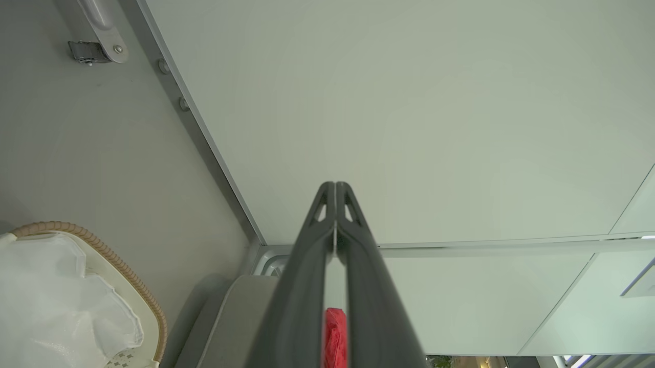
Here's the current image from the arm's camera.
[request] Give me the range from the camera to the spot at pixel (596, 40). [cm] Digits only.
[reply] 42.5
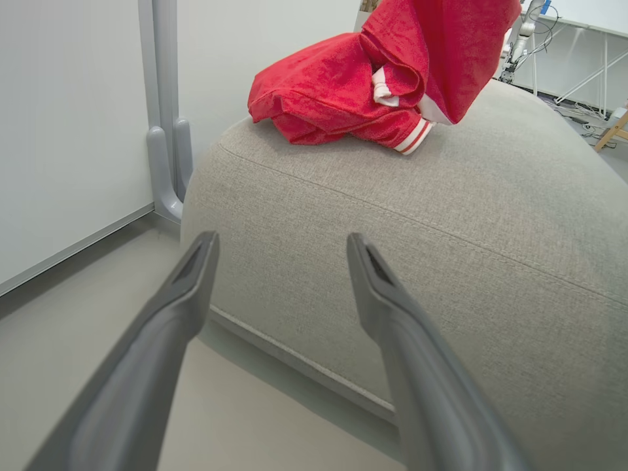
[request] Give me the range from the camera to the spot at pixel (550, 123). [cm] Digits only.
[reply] 56.2
